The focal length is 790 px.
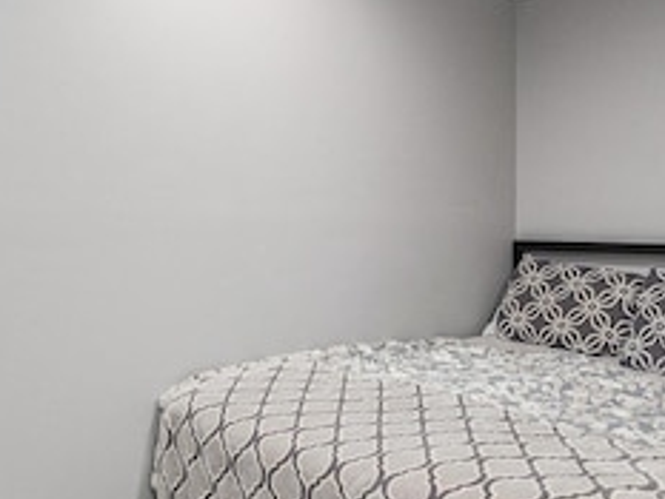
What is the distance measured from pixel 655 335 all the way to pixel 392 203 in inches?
49.3

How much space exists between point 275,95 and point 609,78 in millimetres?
1852

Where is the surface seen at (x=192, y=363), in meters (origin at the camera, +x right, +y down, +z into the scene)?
(-0.52, 0.42, 2.96)

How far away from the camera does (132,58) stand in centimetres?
272

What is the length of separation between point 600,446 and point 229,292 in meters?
1.49

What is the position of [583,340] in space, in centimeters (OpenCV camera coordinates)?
(111, 39, 357)

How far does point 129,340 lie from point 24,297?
0.42m

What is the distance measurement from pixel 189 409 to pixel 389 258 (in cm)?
139

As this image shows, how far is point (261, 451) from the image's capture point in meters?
2.36

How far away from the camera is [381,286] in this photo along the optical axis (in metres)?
3.69

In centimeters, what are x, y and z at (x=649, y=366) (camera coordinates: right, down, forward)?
(128, 46, 327)

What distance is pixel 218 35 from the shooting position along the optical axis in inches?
117

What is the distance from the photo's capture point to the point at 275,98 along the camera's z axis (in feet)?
10.5

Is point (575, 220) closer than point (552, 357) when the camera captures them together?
No

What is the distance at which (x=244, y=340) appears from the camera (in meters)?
3.12

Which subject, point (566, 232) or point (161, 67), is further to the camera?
point (566, 232)

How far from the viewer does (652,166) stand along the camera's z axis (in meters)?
3.90

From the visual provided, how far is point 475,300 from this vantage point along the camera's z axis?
4187mm

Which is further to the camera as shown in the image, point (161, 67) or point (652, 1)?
point (652, 1)

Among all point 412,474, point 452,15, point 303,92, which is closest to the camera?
point 412,474

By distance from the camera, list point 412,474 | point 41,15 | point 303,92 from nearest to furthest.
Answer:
point 412,474
point 41,15
point 303,92

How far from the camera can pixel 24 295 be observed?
2.48 m

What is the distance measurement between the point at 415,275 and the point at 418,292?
9 centimetres
